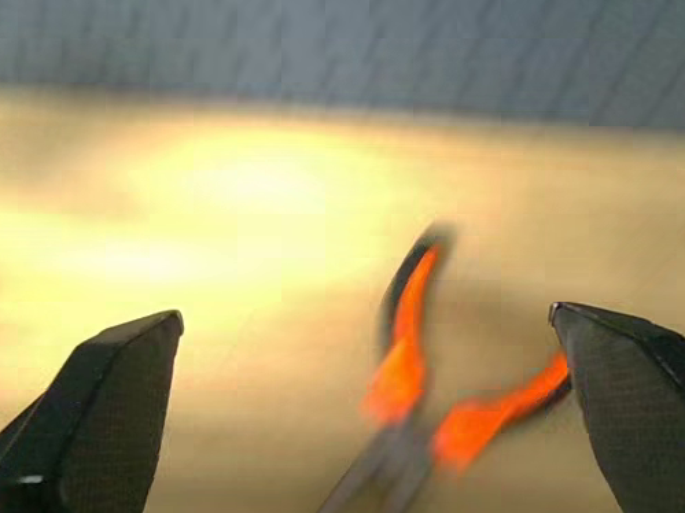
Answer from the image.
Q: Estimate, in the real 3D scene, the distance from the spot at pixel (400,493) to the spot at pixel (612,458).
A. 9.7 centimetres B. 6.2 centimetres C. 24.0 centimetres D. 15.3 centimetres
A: D.
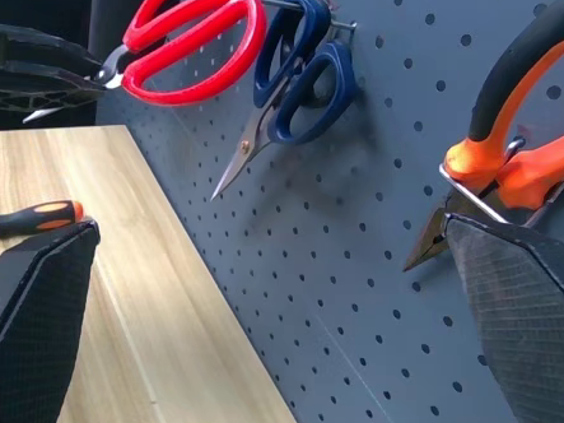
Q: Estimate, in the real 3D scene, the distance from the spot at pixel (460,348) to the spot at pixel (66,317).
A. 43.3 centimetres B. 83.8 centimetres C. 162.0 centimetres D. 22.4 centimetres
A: D.
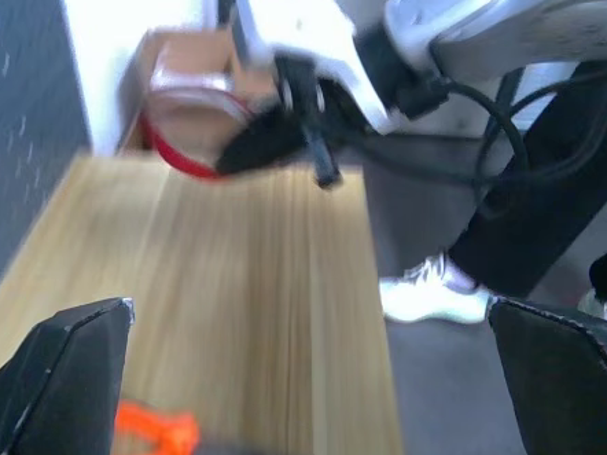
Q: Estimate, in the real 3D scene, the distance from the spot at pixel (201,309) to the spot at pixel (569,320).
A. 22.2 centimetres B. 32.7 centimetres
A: B.
